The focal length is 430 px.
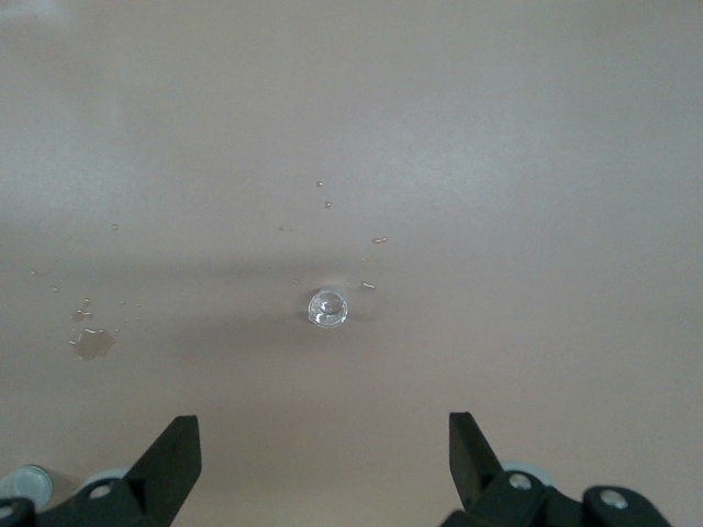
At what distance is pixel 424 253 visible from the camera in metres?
0.601

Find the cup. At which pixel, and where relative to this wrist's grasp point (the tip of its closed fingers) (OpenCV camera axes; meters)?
[330,309], offset (-0.024, 0.004, 0.452)

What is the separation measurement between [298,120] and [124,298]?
0.362 meters

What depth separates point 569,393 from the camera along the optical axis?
62.2 centimetres

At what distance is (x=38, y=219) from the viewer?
2.001ft

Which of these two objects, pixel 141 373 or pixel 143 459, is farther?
pixel 141 373

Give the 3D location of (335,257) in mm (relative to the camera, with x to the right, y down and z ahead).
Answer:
(-26, -11, 606)

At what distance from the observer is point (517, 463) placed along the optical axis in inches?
25.14

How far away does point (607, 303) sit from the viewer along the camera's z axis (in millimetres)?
602

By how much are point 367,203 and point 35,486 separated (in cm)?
65.8

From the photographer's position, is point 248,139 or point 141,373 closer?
point 248,139

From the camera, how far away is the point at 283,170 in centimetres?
59.2

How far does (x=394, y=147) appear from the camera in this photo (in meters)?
0.582

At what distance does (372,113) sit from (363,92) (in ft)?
0.101

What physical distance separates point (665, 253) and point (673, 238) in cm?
2.2

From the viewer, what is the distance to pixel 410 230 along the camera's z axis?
59.7 cm

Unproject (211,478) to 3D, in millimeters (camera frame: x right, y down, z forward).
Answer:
(-222, 332, 657)
